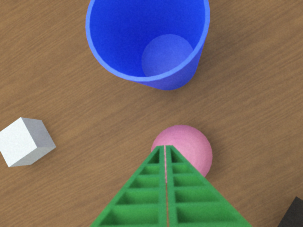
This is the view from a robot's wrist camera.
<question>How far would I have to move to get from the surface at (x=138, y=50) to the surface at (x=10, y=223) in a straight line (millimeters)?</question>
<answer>Somewhere around 238 millimeters.</answer>
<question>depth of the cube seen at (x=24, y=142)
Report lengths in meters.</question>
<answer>About 0.294 meters.</answer>
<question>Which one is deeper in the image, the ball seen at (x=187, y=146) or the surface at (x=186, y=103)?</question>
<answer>The surface at (x=186, y=103), I'd say.</answer>
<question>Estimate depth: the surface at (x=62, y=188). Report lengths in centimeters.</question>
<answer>Maybe 31.9 centimeters.</answer>
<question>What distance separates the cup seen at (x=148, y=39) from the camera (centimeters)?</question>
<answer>About 30.5 centimeters from the camera.</answer>
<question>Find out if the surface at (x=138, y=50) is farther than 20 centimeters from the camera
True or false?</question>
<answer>true</answer>
